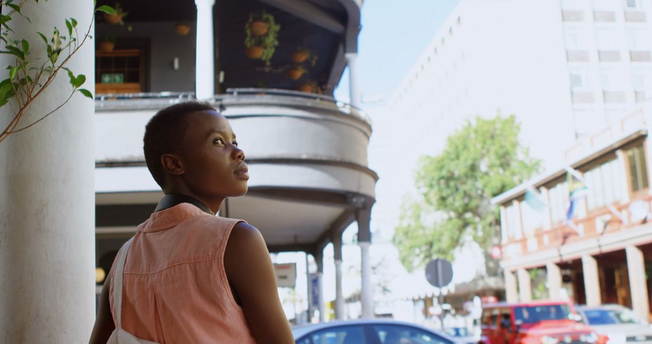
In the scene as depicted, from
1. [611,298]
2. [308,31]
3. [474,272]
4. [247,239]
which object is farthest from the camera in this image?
[474,272]

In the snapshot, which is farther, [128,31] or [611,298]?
[611,298]

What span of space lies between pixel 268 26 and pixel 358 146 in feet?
9.65

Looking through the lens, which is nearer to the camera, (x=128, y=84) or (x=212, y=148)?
(x=212, y=148)

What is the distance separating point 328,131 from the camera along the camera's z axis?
520 inches

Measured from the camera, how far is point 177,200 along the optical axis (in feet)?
6.96

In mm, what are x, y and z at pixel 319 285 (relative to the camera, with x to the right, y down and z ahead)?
(-170, 3048, 22734)

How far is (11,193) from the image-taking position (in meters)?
3.36

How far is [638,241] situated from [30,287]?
28816mm

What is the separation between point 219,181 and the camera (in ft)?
6.95

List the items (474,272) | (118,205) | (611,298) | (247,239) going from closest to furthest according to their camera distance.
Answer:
1. (247,239)
2. (118,205)
3. (611,298)
4. (474,272)

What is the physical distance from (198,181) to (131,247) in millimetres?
236

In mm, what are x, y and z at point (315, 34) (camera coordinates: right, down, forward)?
(-214, -2781, 17188)

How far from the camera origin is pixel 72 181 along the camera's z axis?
3482 mm

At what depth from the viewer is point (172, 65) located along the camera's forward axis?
15.5m

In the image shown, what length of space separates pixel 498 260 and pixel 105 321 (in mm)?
49490

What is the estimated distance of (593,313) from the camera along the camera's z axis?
20656 millimetres

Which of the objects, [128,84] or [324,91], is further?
[324,91]

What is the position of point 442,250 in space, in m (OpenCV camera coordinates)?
(6.39, 4.31, 46.41)

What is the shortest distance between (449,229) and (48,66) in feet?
143

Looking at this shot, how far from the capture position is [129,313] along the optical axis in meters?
2.01

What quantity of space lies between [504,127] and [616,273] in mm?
12210

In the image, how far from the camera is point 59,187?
343 centimetres
